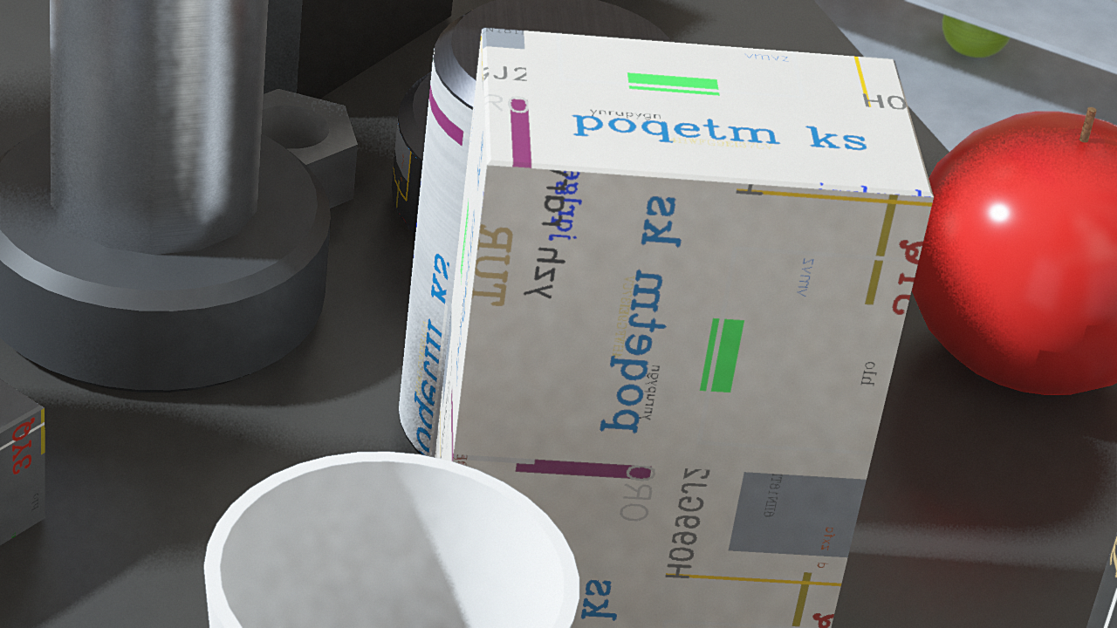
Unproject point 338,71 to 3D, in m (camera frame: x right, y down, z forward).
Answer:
(-0.072, -0.079, 0.849)

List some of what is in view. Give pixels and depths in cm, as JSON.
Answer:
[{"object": "box", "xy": [683, 313], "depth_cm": 57.4}]

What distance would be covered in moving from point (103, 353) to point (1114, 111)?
5.927ft

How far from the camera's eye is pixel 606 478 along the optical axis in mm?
601

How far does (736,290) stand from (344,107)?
0.266 metres

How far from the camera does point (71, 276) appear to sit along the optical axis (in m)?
0.696

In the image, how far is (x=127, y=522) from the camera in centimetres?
67.1

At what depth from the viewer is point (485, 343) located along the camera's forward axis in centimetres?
57.6

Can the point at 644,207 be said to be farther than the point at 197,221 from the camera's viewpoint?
No

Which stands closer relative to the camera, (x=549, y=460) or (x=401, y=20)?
(x=549, y=460)

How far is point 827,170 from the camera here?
1.838ft

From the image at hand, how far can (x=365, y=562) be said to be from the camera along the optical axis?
54.9 cm

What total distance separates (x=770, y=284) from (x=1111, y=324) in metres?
0.182

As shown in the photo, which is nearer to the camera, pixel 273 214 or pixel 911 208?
pixel 911 208

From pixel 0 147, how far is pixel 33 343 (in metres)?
0.115

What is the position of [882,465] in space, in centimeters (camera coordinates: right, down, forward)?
(9.1, 4.2, 72.6)

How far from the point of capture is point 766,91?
584 millimetres

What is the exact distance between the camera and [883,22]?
2.469 meters
